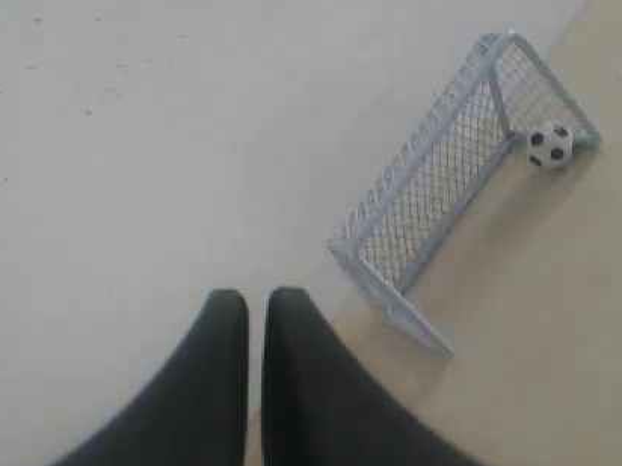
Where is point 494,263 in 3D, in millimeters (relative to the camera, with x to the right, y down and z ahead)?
(138, 22, 580)

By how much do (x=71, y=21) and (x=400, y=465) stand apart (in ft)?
1.635

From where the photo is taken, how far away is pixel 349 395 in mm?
84

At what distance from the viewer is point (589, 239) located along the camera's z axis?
0.531 m

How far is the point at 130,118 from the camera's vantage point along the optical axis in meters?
0.542

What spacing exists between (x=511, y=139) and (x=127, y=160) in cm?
33.0

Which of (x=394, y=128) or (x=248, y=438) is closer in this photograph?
(x=248, y=438)

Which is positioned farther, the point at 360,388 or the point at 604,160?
the point at 604,160

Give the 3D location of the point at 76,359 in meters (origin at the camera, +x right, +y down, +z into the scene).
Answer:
(-0.180, 0.097, 0.568)

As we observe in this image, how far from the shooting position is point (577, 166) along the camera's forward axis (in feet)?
1.909

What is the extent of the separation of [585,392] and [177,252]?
304mm

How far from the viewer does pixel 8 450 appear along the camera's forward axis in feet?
1.843

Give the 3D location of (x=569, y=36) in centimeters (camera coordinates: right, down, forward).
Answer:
(23.6, -18.0, 69.2)

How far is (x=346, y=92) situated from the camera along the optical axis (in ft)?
2.013

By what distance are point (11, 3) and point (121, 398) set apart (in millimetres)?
309

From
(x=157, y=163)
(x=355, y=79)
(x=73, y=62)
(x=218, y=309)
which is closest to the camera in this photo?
(x=218, y=309)

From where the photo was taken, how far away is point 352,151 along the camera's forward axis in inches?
24.86

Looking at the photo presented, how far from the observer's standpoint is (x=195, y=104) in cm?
56.1

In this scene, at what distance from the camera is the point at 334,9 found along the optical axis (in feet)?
1.927

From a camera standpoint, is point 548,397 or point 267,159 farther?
point 267,159

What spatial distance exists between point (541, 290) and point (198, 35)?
0.307 metres

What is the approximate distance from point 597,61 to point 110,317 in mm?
454

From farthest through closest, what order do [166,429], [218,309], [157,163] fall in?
[157,163] → [218,309] → [166,429]
